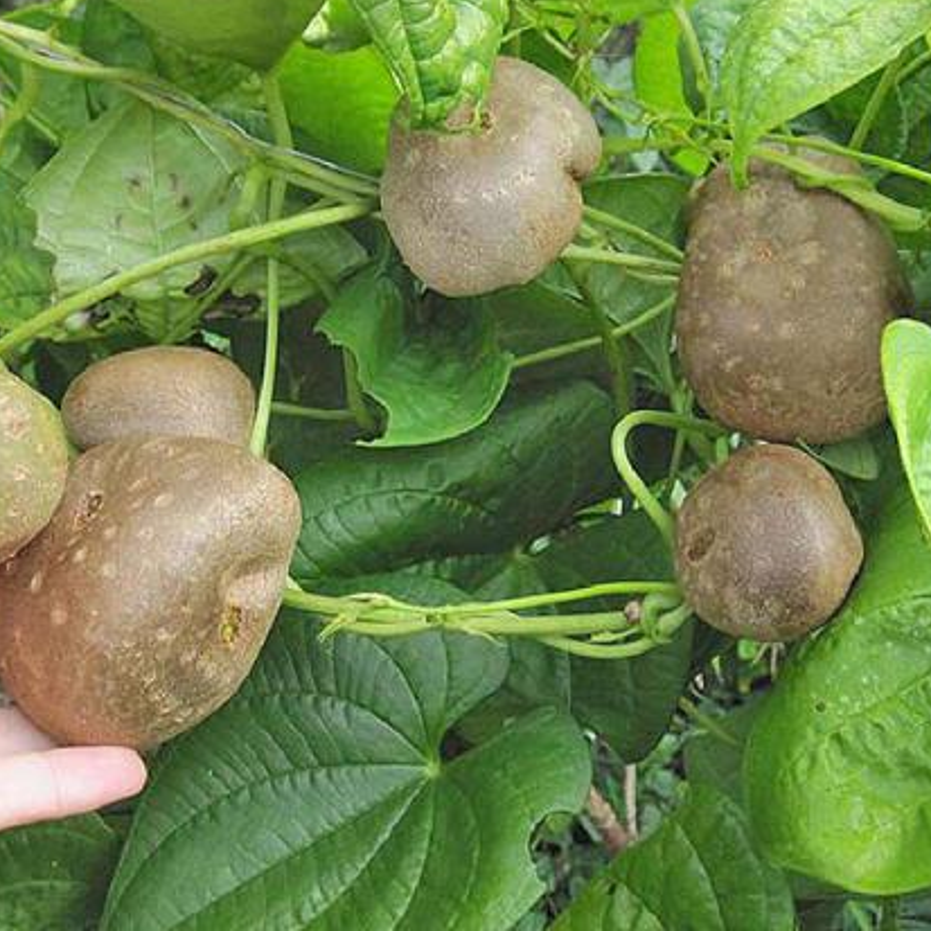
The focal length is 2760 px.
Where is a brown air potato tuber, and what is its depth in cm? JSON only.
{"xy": [145, 589], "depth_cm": 73.2}
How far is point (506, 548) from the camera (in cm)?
86.7
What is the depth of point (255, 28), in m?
0.757
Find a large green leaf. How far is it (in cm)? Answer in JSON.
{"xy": [925, 715], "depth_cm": 72.1}
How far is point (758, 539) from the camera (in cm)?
73.1
